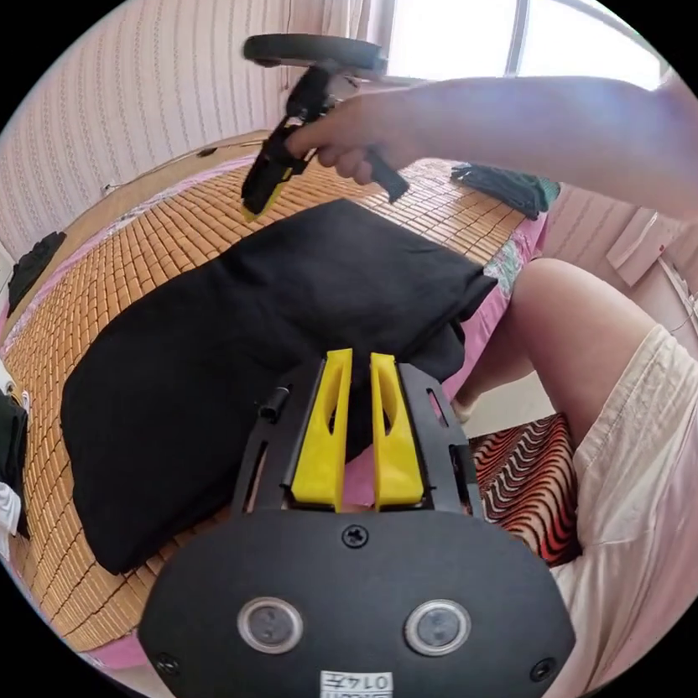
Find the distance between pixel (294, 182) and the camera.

I'd say 53.7 centimetres.

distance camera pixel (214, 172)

About 66.9 centimetres from the camera.

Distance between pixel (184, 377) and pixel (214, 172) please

Just about 91.5 centimetres.

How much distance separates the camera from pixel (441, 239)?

Estimated at 38.9 centimetres.

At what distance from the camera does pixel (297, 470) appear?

Roughly 6.7 centimetres from the viewpoint.

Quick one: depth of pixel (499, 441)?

I'd estimate 32.0 centimetres.

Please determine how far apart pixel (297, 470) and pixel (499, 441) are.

It's about 38.2 centimetres.

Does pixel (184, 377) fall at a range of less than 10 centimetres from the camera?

Nope

